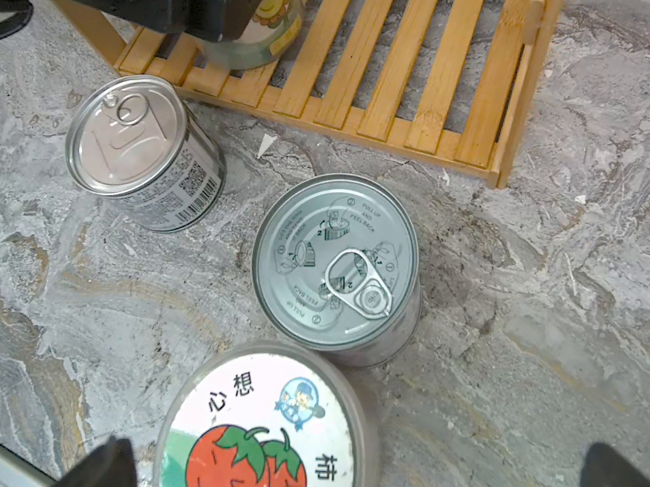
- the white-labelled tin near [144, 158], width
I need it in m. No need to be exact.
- 0.07 m.
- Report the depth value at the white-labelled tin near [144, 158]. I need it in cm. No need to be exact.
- 28 cm.
